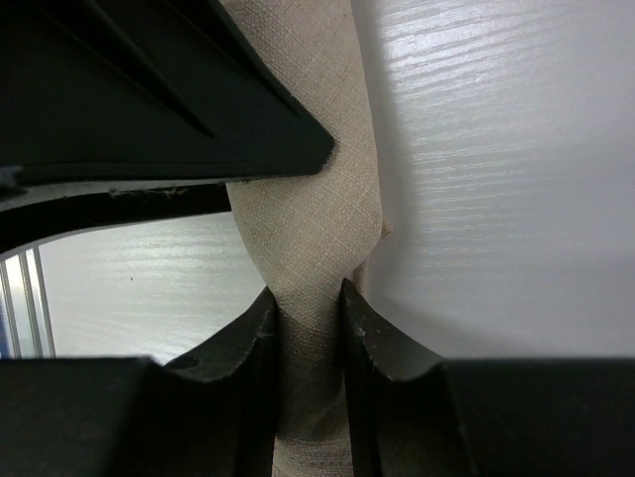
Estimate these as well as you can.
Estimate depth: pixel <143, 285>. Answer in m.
~0.211 m.
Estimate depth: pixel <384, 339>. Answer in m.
~0.092 m.
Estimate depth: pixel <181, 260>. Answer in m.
~0.194 m.
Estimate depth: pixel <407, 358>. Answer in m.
~0.080 m.
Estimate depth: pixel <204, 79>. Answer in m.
~0.091 m.
